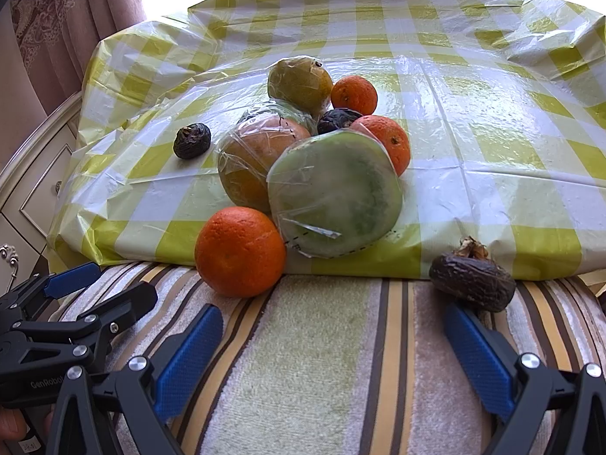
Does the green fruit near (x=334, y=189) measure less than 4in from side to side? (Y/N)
Y
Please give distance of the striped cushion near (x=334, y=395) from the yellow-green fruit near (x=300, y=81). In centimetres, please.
20.6cm
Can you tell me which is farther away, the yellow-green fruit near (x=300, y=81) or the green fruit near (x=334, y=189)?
the yellow-green fruit
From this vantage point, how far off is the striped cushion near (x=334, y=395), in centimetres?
8.0cm
